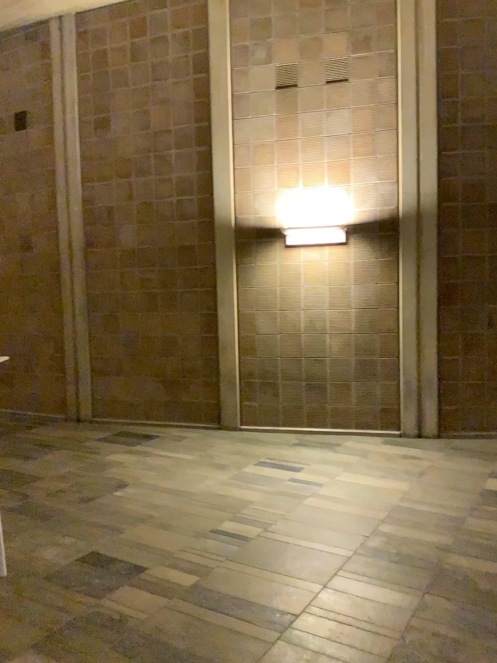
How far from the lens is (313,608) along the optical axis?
8.36ft

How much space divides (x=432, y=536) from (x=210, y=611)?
4.83ft

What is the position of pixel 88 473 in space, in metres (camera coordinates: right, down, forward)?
(-1.31, 1.23, 4.52)

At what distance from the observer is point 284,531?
11.2 feet

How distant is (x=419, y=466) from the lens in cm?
451

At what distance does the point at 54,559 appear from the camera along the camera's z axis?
122 inches

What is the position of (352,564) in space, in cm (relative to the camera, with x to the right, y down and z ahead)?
(56, 129, 296)

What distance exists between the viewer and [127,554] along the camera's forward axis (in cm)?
314

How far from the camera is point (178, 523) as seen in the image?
11.6 ft

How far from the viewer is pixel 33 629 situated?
2.45 m

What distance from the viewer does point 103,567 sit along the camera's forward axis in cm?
300

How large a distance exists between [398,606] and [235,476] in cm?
205

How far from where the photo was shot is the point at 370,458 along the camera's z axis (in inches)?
187

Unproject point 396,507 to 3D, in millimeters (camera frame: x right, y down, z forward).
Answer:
(1005, 1240, 3721)
